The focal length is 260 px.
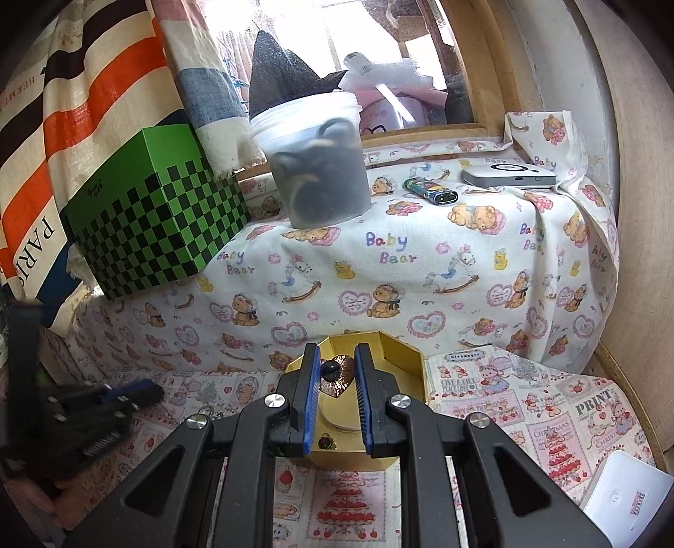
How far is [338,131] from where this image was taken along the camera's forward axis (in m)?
0.17

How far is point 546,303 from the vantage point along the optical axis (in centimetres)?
17.9

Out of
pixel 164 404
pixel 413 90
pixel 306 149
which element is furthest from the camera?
pixel 413 90

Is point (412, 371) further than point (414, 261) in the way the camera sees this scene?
Yes

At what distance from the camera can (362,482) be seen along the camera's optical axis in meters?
0.15

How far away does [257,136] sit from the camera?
0.578ft

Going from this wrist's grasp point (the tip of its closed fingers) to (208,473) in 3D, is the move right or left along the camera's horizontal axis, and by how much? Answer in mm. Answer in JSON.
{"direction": "left", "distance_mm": 39}

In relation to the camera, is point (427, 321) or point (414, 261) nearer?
point (414, 261)

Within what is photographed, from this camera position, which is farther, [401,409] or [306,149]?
[306,149]

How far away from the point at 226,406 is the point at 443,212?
28.2cm

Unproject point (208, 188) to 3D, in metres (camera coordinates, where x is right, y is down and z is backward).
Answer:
(-0.125, -0.093, -0.217)

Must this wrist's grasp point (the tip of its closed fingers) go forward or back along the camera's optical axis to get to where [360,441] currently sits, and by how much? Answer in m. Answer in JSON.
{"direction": "forward", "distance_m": 0.050}

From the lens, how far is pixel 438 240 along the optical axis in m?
0.18

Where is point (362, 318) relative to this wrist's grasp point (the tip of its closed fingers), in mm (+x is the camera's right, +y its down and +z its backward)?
(22, -6, -103)

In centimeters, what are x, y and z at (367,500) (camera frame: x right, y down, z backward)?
(2.1, 15.3, -13.5)

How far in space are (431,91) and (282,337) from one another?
1.289 feet

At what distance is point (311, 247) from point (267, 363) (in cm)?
15.3

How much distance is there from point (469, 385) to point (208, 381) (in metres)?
0.29

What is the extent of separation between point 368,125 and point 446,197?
21.1cm

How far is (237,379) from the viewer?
27.3 centimetres

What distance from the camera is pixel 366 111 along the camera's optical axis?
0.31 meters

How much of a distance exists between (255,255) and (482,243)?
7.21 inches

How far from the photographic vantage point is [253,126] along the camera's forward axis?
171mm

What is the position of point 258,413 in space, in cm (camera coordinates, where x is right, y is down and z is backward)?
(-2.5, 4.1, -7.1)

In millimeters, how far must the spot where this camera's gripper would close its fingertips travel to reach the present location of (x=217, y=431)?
75

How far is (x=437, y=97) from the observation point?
295 mm

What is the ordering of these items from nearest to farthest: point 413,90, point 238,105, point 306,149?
point 306,149, point 238,105, point 413,90
